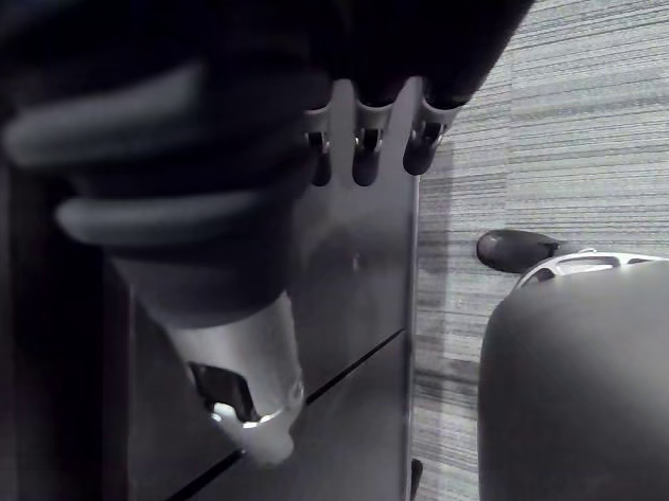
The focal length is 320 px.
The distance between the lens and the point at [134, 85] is 42 millimeters.
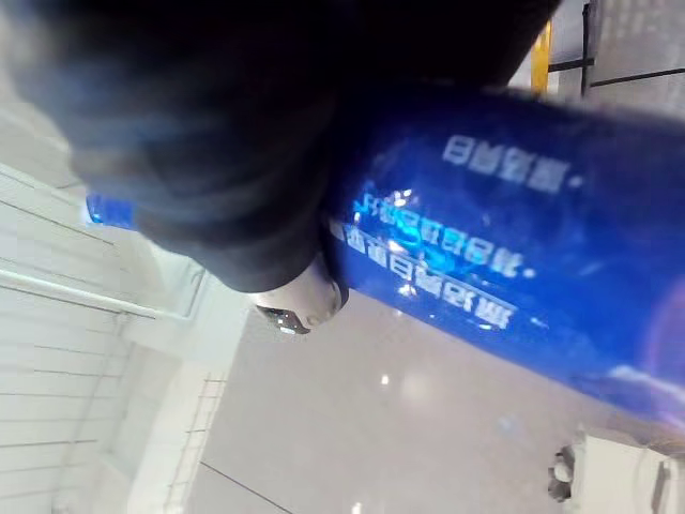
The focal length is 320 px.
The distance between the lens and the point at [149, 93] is 43 millimeters.
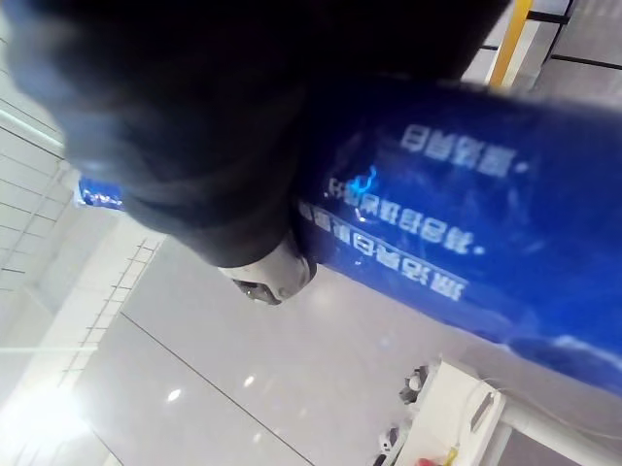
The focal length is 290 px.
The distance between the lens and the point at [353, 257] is 79 millimeters.
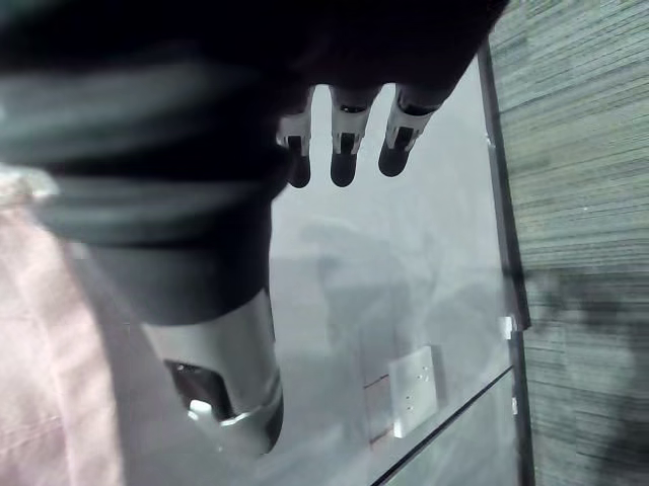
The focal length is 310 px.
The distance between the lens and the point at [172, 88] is 41 millimeters.
